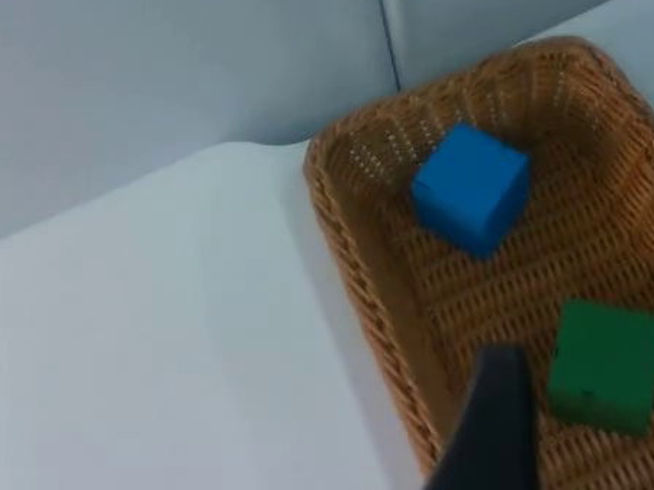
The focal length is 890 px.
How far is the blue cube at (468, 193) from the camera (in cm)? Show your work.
Real span ≈ 6.8 cm
Edges: (443, 238), (499, 139)
Apparent span = √((499 - 443)² + (238 - 139)²) = 114 px
Depth = focal length · real span / apparent span = 890 · 6.8 / 114 = 53.1 cm
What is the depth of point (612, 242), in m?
0.525
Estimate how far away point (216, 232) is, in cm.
56.5
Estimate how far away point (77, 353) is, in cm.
52.9
